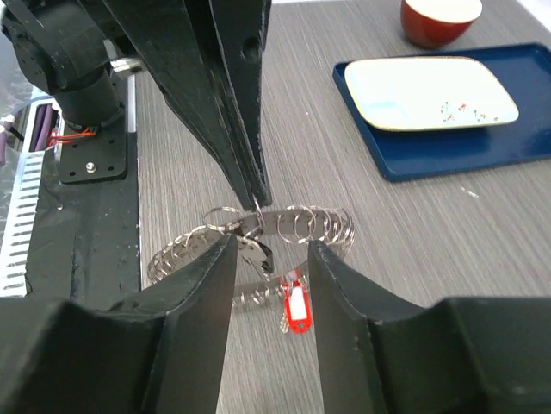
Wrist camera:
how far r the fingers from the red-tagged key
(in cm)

17.3 centimetres

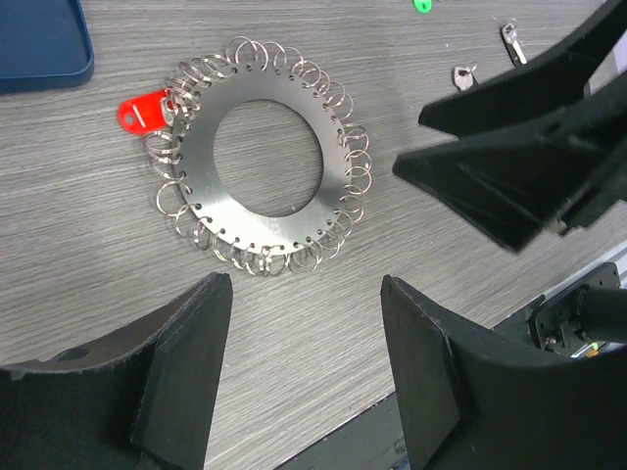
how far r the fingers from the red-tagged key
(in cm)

16.6 centimetres

